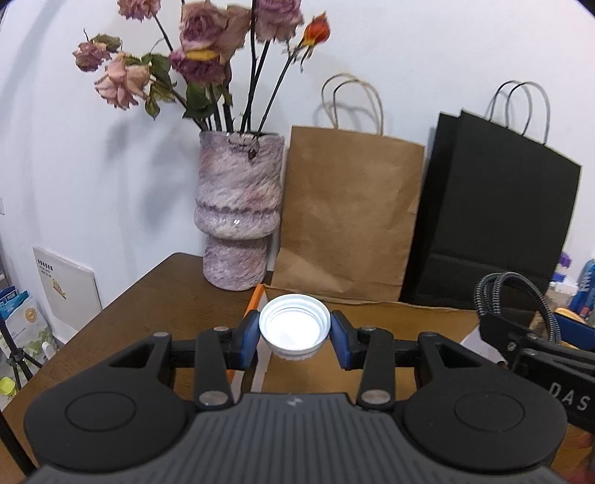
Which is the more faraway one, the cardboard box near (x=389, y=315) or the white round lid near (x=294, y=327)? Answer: cardboard box
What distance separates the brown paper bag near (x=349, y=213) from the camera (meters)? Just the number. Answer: 0.397
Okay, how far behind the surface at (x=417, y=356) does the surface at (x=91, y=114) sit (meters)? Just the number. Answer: 0.382
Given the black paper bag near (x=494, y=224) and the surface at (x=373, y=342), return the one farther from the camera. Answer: black paper bag near (x=494, y=224)
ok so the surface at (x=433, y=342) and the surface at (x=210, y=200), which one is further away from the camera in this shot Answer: surface at (x=210, y=200)
